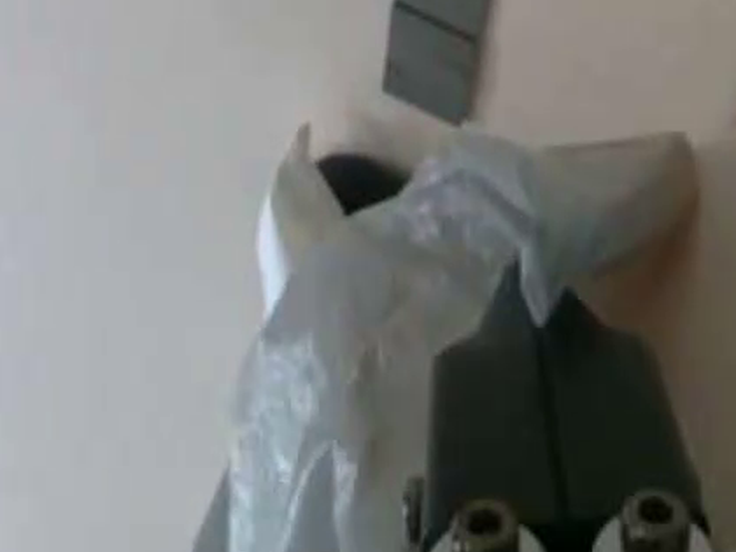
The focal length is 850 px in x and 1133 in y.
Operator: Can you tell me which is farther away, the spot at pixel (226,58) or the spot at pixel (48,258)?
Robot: the spot at pixel (48,258)
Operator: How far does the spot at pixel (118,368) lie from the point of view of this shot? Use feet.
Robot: about 4.8 ft
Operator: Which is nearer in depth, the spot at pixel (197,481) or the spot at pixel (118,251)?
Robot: the spot at pixel (118,251)
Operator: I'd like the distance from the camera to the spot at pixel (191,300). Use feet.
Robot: about 4.1 ft
